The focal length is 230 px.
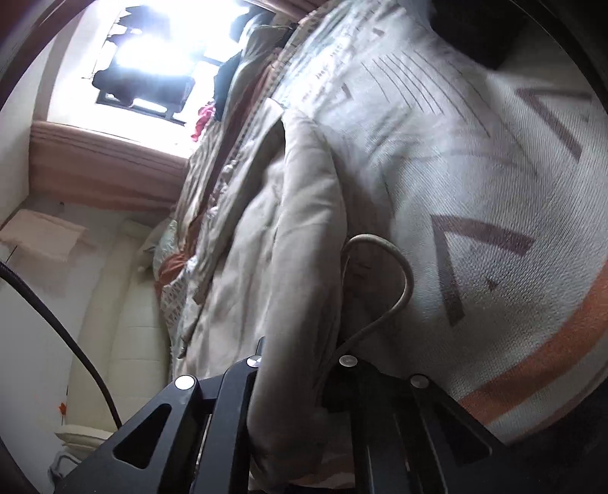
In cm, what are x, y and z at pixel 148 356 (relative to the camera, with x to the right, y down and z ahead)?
(-84.7, 54.3, 106.0)

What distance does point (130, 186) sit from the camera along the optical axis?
1.49m

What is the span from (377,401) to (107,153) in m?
2.19

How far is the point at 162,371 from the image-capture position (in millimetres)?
1018

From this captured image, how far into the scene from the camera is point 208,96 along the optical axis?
194.2 cm

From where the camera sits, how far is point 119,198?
1.49 meters

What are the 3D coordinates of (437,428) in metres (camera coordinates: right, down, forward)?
(0.042, 0.053, 0.052)

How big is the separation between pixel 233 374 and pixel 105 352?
146.7 cm

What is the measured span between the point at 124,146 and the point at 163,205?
0.63 metres

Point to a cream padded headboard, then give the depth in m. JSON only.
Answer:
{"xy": [114, 304], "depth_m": 1.262}

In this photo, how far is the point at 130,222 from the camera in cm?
162.1

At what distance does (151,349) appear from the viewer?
43.62 inches

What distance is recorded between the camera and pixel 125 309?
1.27 metres

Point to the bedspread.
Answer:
(475, 171)

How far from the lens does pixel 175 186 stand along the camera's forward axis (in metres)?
1.63

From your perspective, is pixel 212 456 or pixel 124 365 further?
pixel 124 365

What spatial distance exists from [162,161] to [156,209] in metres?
0.38

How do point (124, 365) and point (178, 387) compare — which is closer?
point (178, 387)

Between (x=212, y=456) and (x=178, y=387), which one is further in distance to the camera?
(x=178, y=387)
